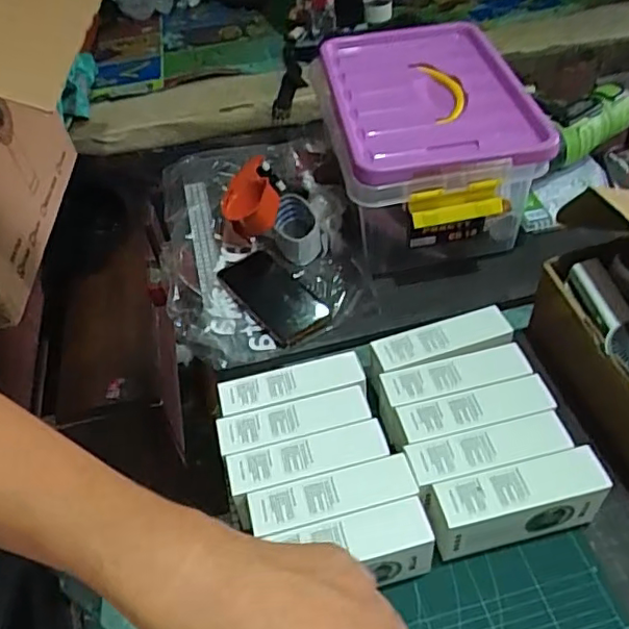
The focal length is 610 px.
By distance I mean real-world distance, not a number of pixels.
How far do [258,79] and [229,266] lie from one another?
3.087ft

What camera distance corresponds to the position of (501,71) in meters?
0.84

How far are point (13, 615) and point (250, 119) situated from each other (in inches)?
45.86

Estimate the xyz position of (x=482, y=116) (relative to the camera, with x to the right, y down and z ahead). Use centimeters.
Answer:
(20.8, -24.6, 75.6)

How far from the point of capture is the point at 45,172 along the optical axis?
46.92 inches

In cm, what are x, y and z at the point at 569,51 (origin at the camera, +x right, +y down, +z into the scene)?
(65.5, -67.6, 157.0)

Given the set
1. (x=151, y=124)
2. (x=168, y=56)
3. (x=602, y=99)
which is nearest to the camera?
(x=602, y=99)

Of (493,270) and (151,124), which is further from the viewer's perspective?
(151,124)

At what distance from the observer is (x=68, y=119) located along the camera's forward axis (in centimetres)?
151.0

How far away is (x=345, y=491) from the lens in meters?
0.52

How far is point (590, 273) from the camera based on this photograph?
631 millimetres

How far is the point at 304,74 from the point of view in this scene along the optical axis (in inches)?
60.28

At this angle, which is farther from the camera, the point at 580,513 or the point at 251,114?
the point at 251,114

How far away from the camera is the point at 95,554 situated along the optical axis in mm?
253

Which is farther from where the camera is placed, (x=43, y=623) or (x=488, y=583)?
(x=43, y=623)

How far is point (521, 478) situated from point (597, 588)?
4.51 inches

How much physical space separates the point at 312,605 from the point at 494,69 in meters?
0.79

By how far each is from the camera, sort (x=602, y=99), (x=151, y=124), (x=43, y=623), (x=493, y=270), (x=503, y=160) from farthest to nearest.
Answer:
(x=151, y=124)
(x=43, y=623)
(x=602, y=99)
(x=493, y=270)
(x=503, y=160)

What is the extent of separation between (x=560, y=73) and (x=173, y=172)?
1.13 metres

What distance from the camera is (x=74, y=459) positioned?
297mm

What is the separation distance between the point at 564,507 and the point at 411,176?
37.7cm

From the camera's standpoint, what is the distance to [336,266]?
0.82 metres

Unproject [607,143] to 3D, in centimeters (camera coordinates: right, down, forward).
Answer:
(44.7, -26.1, 93.1)
